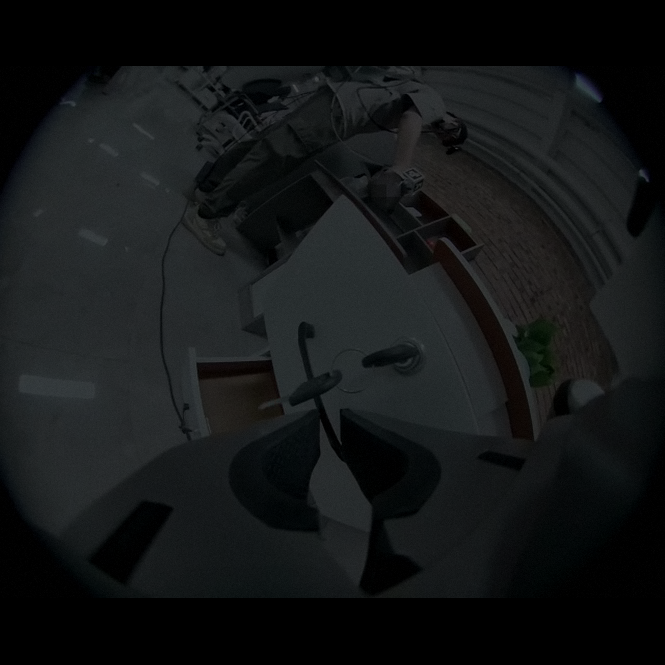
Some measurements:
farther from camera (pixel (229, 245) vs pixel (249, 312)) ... Pixel (229, 245).
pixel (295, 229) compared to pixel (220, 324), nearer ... Pixel (220, 324).
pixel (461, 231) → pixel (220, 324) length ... 134.2 cm.
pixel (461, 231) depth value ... 66.8 cm.
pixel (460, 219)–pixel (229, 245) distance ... 143.4 cm.
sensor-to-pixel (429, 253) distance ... 72.3 cm.
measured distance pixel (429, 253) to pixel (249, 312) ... 96.8 cm.
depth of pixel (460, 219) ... 67.3 cm.
